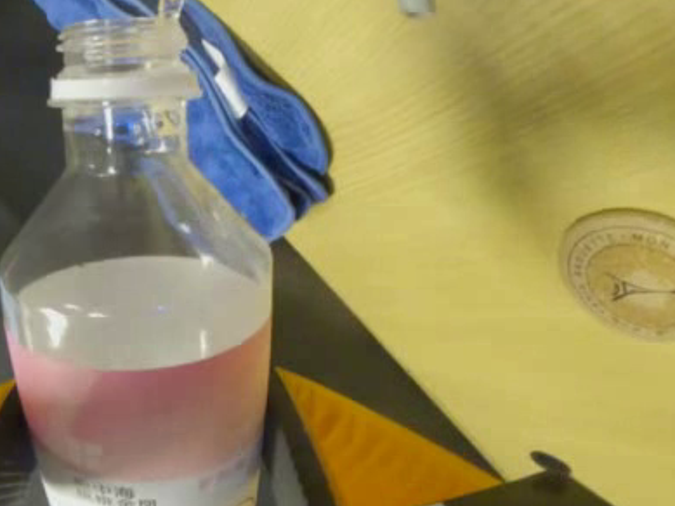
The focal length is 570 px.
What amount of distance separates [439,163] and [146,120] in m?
0.236

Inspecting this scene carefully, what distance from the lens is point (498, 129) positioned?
0.259 m

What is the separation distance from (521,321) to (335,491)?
322 millimetres

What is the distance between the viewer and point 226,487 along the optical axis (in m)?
0.125

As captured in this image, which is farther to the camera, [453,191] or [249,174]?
[249,174]

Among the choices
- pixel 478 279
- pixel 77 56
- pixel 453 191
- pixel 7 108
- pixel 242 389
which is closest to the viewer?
pixel 77 56

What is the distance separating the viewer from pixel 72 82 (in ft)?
0.294

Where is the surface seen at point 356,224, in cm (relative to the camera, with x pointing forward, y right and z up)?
(43.7, 1.5, 2.5)

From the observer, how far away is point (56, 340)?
0.095 meters

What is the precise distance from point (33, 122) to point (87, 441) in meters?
0.455

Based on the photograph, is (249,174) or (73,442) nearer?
(73,442)

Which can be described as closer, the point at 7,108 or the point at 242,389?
the point at 242,389

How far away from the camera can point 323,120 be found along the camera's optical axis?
0.350 meters

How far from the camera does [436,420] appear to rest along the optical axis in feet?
2.101

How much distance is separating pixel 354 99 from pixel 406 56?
0.062 meters

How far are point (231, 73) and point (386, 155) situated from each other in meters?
0.114

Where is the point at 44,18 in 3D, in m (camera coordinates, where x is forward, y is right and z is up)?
(0.453, -0.287, 0.269)

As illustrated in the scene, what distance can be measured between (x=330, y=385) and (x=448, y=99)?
1.299 ft

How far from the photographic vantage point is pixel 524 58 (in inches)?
8.41

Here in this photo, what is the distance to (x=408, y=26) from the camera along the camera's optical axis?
23.8cm

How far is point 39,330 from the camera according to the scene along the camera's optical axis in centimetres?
9.5

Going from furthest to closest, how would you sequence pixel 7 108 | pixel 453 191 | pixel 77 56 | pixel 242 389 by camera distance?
pixel 7 108 → pixel 453 191 → pixel 242 389 → pixel 77 56

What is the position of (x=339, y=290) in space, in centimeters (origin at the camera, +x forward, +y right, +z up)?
(57.2, 0.3, -4.3)
